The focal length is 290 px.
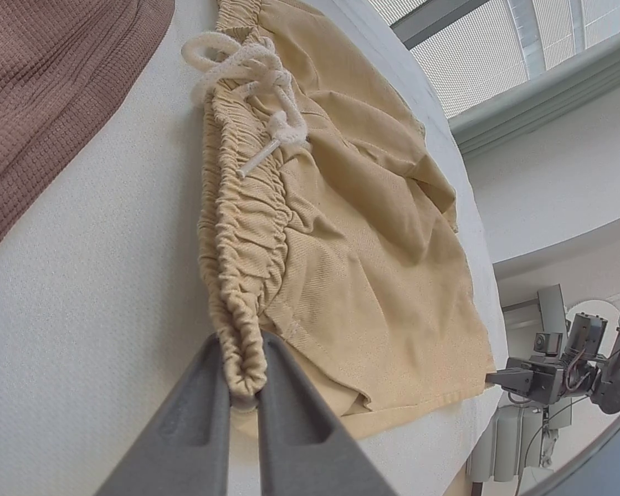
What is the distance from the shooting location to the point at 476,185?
1880 mm

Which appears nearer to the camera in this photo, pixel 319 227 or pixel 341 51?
pixel 319 227

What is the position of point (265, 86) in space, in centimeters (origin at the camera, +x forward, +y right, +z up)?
(12.2, -1.9, 7.7)

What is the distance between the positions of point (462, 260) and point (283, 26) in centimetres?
33.8

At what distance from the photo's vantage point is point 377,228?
9.33 inches

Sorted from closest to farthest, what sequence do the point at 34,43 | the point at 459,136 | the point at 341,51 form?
the point at 34,43 < the point at 341,51 < the point at 459,136

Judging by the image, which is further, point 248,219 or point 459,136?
point 459,136

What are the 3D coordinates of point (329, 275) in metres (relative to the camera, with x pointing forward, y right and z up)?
(0.123, 0.008, -0.012)

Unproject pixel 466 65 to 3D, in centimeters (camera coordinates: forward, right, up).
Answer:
(134.0, 92.8, 93.9)

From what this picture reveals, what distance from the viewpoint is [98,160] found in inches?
3.48

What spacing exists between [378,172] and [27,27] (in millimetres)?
223

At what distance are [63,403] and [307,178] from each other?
0.135m

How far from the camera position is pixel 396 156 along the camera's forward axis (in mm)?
253

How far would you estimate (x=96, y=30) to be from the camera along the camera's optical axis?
7.8cm

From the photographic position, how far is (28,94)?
5.6 centimetres

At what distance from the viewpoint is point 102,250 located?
0.086 m

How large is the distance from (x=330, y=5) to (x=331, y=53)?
30.6 centimetres

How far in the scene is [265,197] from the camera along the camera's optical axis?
0.097m

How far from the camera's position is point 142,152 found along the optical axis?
106 mm

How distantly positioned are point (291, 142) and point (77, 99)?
0.304 ft

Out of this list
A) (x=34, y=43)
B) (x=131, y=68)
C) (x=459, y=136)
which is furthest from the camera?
(x=459, y=136)

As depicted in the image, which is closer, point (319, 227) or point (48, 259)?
point (48, 259)
